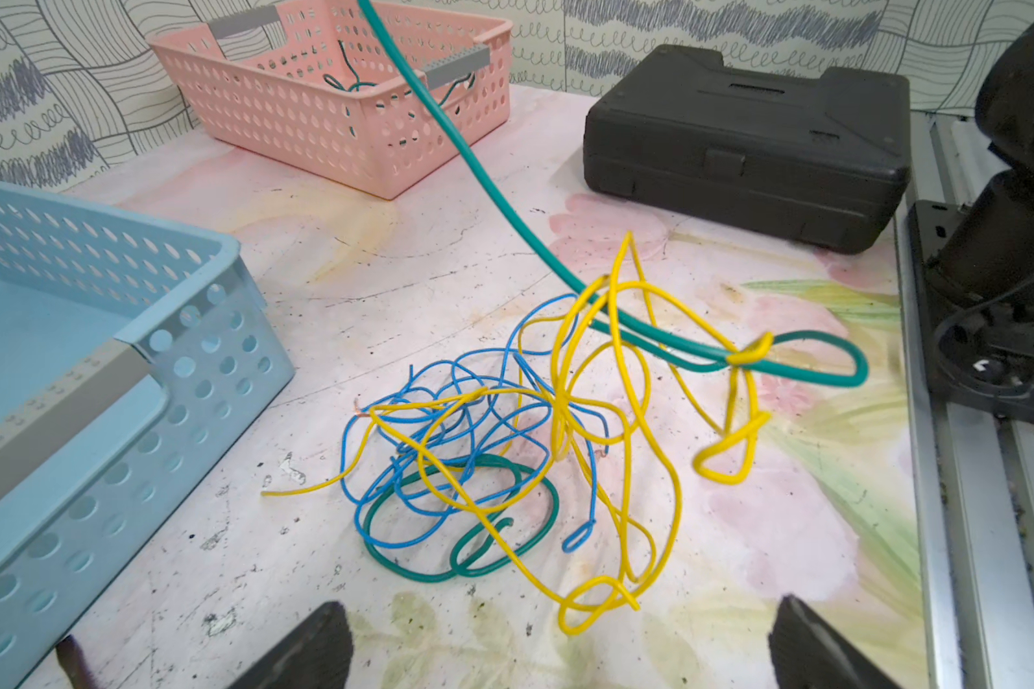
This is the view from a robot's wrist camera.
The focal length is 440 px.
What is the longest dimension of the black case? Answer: around 22.4 centimeters
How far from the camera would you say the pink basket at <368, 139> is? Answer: I'd estimate 34.0 centimeters.
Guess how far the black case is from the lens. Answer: I'd say 30.1 centimeters.
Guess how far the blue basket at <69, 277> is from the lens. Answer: Somewhere near 27.8 centimeters.
